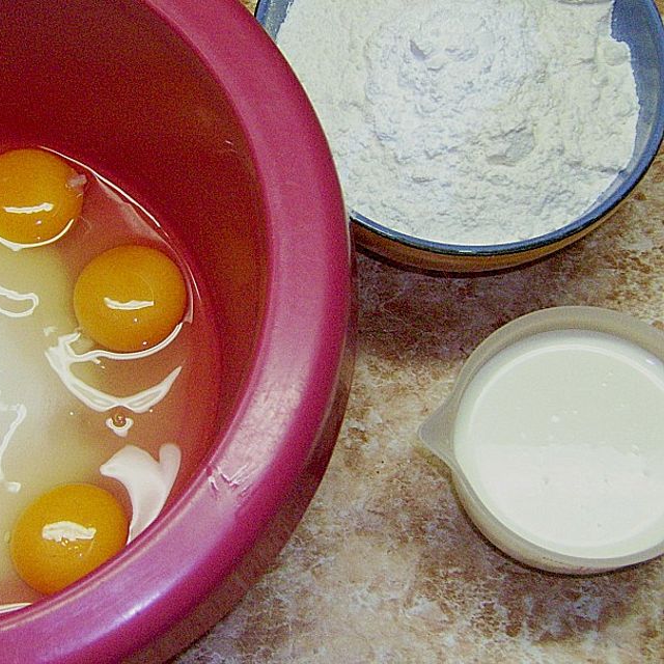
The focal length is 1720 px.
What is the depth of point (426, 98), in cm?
60.1
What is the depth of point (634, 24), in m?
0.609
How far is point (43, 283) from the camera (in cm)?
61.6
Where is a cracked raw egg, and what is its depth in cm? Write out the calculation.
Position in the image: (66, 535)
Edges: (16, 570), (117, 501)
Size in pixels = sqrt((117 - 16)**2 + (570 - 501)**2) = 122 px
True size ~ 4.0 cm
Distance = focal length * true size / size in pixels = 1720 * 4.0 / 122 = 56.4 cm
